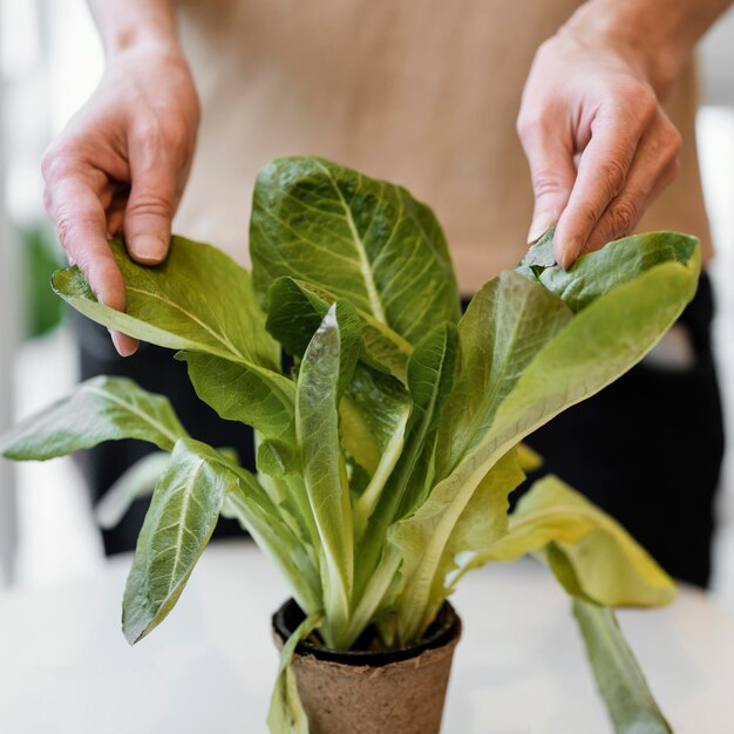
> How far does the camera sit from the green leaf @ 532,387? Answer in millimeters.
563
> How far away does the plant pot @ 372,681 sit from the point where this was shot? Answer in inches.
25.7
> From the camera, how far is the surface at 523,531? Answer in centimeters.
75.4
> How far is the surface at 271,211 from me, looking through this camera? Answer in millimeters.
700
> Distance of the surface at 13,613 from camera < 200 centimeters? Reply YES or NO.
YES.
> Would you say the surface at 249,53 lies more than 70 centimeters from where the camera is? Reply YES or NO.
YES.
